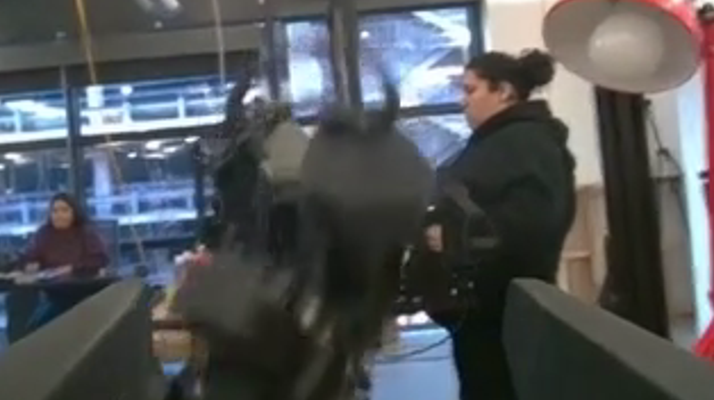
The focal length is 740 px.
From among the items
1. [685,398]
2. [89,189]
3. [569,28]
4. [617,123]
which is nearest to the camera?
[685,398]

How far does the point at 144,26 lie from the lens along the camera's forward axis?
14.708ft

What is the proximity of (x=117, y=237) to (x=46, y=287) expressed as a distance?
506mm

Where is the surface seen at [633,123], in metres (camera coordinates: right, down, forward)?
(0.257, -0.073, 0.721)

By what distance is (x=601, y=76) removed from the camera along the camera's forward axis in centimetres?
64.3

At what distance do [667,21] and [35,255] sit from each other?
13.826ft

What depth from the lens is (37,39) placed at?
4.403 metres

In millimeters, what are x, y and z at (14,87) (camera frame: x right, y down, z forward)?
(-2140, -703, 4375)

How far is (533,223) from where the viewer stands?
1.776 metres

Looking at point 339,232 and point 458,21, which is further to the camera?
point 458,21

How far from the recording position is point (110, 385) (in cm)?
8.0

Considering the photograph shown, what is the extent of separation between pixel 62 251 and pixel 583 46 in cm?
409.8

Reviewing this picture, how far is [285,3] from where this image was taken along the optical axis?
4587 mm

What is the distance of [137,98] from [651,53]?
4199 millimetres

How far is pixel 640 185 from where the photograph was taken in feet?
2.378

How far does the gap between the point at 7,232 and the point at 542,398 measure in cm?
473.1

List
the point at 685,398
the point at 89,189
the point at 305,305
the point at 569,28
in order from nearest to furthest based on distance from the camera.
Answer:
the point at 685,398
the point at 305,305
the point at 569,28
the point at 89,189

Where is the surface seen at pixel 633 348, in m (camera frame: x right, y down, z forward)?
(0.031, 0.017, 0.087)

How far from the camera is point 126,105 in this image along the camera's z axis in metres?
4.447

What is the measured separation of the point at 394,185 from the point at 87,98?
4.461 m

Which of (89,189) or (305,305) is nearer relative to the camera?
(305,305)

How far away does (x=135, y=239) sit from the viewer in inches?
172.54
